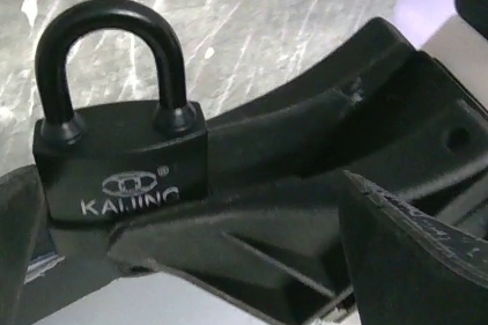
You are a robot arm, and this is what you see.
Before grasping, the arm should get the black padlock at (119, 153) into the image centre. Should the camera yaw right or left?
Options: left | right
left
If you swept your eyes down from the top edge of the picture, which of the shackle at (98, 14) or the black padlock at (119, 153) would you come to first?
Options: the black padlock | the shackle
the shackle
